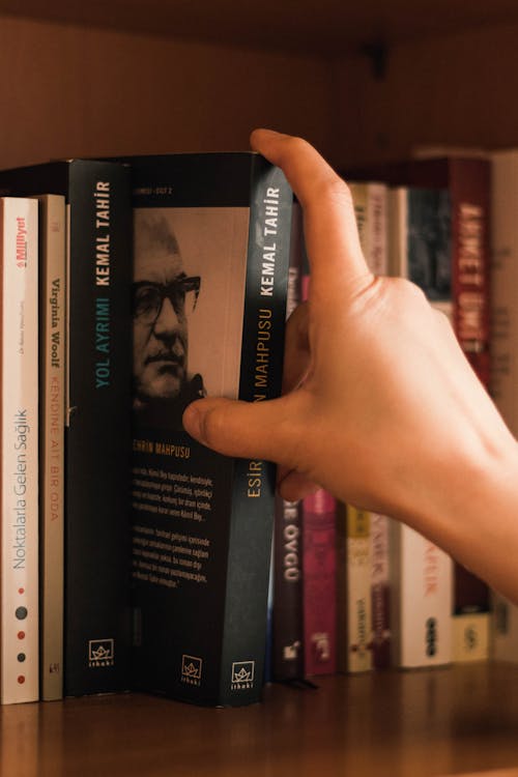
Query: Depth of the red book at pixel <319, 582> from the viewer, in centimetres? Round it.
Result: 84 centimetres
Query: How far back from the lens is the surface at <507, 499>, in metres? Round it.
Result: 0.73 metres
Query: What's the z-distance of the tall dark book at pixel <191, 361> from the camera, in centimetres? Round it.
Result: 78 centimetres
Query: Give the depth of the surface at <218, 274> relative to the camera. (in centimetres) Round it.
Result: 77 centimetres
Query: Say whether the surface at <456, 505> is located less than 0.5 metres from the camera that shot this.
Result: Nope
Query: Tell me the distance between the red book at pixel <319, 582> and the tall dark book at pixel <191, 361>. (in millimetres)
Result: 120 millimetres
